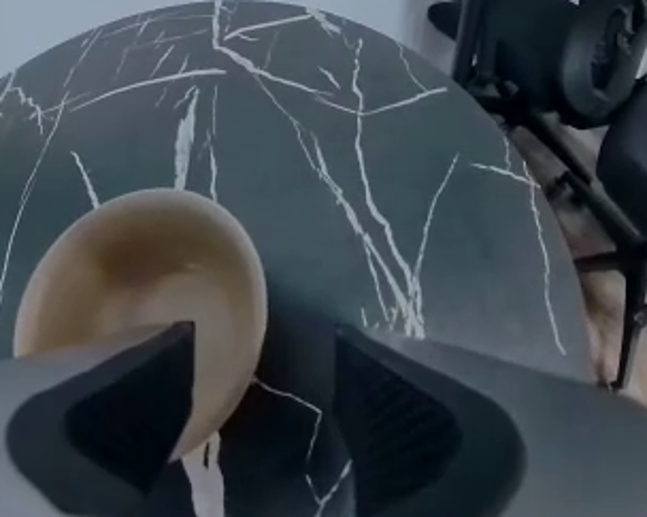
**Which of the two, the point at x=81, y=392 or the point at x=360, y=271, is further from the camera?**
the point at x=360, y=271

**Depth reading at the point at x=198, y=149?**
approximately 8.5 inches

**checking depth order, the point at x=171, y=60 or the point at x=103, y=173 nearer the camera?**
the point at x=103, y=173

